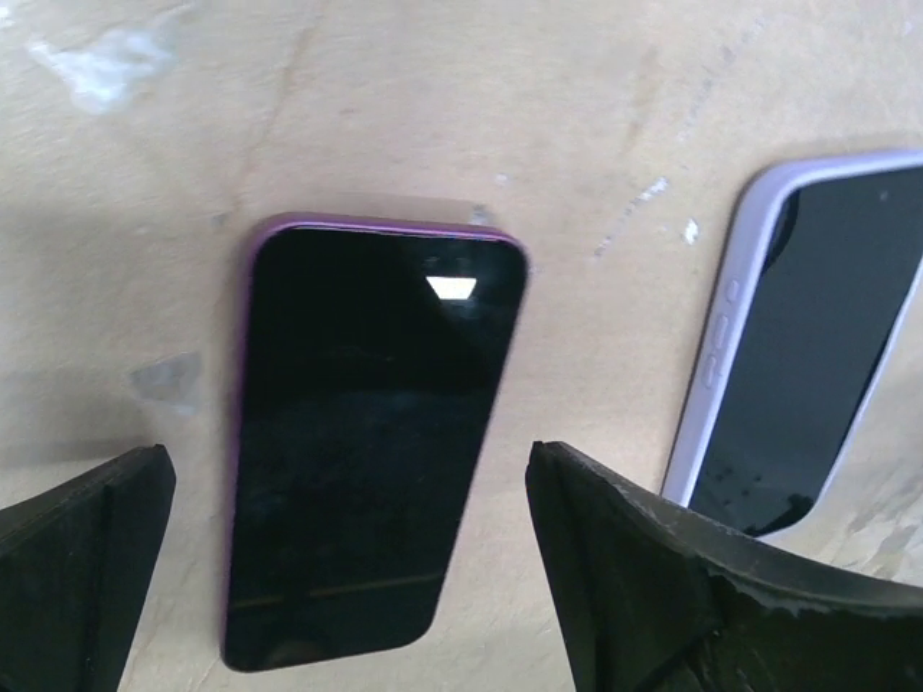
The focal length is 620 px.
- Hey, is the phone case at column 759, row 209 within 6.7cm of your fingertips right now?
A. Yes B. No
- B
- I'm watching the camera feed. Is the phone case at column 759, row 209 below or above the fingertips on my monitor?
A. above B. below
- A
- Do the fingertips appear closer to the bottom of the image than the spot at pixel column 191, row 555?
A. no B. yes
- A
